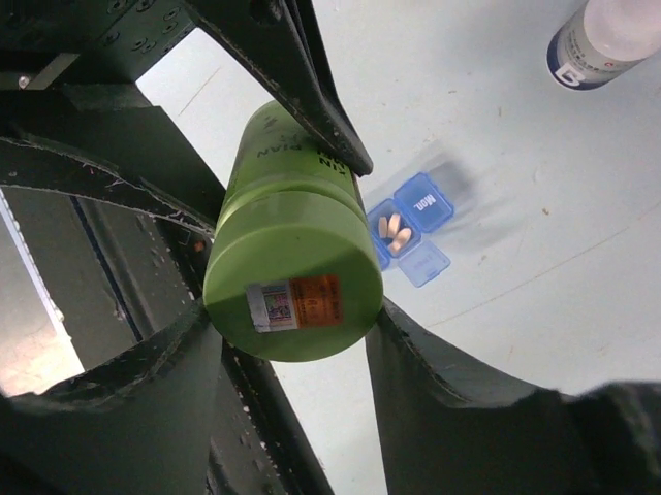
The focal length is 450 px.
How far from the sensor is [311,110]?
13.1 centimetres

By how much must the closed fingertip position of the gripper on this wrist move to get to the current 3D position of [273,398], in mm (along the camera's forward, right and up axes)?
(225, -37, -111)

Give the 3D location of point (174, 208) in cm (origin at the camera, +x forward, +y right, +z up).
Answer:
(14.3, -5.2, 1.3)

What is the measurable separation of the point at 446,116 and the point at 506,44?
6.5cm

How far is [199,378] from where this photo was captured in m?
0.099

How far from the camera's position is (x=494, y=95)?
337mm

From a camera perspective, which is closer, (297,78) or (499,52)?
(297,78)

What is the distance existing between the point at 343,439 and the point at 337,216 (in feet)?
0.958

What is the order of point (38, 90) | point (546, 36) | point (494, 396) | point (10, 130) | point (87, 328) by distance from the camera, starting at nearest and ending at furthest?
point (494, 396), point (10, 130), point (38, 90), point (546, 36), point (87, 328)

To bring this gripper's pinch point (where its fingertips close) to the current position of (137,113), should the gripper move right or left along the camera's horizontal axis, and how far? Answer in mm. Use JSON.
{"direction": "left", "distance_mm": 55}

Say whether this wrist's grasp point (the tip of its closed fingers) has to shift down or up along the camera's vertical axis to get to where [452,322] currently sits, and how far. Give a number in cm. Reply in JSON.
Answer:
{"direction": "down", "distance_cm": 3.9}

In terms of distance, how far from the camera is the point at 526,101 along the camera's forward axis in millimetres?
335

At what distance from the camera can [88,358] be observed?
36.8 cm

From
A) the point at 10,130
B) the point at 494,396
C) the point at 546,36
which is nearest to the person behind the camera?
the point at 494,396

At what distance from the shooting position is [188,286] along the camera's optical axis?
0.362 metres

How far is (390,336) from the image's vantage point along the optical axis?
0.105 metres

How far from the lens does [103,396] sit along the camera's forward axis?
6.1 centimetres

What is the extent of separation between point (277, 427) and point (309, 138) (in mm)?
295

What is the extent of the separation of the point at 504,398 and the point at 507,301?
11.76 inches

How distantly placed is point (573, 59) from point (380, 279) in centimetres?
26.2

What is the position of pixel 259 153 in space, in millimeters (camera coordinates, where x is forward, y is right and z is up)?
(147, -24, 32)

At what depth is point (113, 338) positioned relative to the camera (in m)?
0.365

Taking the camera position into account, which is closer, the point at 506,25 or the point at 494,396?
the point at 494,396

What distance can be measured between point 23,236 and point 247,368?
23.1 centimetres

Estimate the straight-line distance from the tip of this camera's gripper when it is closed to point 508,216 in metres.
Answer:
0.241

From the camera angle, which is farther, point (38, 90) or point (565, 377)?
point (565, 377)

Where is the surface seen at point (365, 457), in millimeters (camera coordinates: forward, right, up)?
(357, 27, -169)
